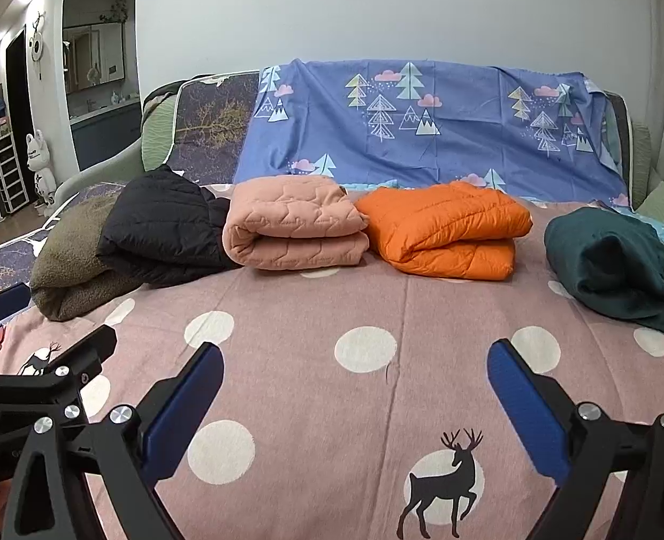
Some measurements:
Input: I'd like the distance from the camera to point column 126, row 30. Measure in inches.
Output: About 96.1 inches.
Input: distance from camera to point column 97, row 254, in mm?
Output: About 431 millimeters.
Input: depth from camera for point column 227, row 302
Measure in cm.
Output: About 46.2 centimeters.
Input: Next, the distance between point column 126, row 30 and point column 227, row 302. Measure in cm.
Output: About 401.6 centimeters.
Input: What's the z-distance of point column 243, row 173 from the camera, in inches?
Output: About 44.6 inches.
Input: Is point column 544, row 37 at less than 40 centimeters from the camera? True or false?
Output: False.
